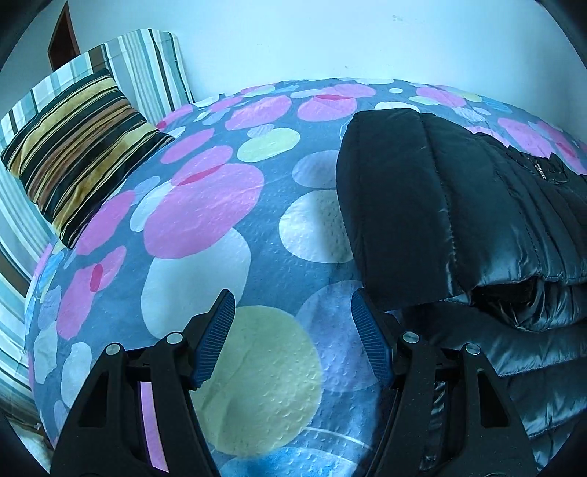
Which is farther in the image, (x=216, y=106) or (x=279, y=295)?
(x=216, y=106)

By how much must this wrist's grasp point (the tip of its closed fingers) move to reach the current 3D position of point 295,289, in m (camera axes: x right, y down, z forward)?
(0.001, 0.003, 0.030)

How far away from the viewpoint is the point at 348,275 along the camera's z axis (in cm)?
16.0

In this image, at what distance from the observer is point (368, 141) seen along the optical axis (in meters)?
0.138

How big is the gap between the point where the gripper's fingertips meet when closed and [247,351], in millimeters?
52

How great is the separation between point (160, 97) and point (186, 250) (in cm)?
75.3

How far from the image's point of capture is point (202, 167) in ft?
1.076

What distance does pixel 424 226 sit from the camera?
0.100m

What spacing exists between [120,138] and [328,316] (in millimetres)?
626

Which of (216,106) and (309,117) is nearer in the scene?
(309,117)

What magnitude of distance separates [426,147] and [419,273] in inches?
3.00

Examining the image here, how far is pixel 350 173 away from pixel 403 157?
3.7cm

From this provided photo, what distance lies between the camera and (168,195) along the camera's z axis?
297 mm

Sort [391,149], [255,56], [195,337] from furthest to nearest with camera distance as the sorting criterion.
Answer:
1. [255,56]
2. [391,149]
3. [195,337]

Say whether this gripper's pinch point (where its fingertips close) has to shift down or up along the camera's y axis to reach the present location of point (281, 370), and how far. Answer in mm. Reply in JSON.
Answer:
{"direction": "down", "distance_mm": 48}

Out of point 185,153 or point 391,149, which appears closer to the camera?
point 391,149

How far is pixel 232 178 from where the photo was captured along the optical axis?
281 millimetres

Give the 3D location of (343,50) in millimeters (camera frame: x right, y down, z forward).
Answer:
(136, -514, 455)

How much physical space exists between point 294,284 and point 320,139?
22.7cm

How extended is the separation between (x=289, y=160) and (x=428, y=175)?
20.3cm

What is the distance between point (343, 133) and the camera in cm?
30.4

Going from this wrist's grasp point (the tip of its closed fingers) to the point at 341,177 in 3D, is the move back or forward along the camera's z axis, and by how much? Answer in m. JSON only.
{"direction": "forward", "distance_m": 0.021}

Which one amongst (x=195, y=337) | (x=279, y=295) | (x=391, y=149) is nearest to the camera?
(x=195, y=337)

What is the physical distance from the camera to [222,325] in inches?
3.81

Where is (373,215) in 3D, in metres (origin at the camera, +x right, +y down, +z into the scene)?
(0.044, -0.012, 0.120)

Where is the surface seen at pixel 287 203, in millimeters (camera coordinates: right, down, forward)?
(-7, -34, 225)

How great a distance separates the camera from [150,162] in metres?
0.441
